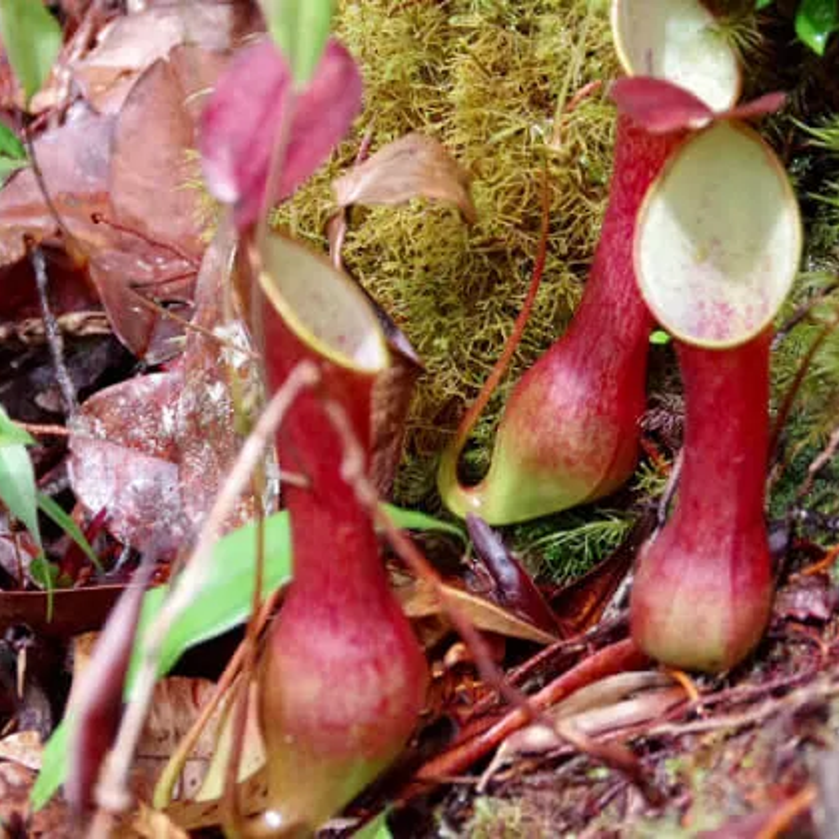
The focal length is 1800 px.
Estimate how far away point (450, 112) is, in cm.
42.9
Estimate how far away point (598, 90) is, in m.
0.411
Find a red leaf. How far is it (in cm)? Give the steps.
Pixel: (262, 118)
Endpoints: (208, 190), (346, 50)
Apparent span = √((346 − 208)² + (190 − 50)²) = 197 px
True span ≈ 3.3 cm
Distance from the camera = focal length × true span ÷ apparent span = 1800 × 3.3 ÷ 197 = 30.2 cm
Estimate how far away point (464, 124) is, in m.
0.423
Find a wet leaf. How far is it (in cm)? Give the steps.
Pixel: (216, 390)
Endpoints: (200, 526), (224, 222)
Apparent span = √((224 − 200)² + (526 − 222)²) = 305 px
True span ≈ 7.3 cm
Distance from the camera = focal length × true span ÷ apparent span = 1800 × 7.3 ÷ 305 = 43.1 cm
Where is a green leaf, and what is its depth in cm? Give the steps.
Pixel: (192, 624)
Endpoints: (32, 808), (288, 516)
Apparent span = √((288 − 32)² + (808 − 516)²) = 388 px
True span ≈ 7.3 cm
Distance from the camera = focal length × true span ÷ apparent span = 1800 × 7.3 ÷ 388 = 33.9 cm
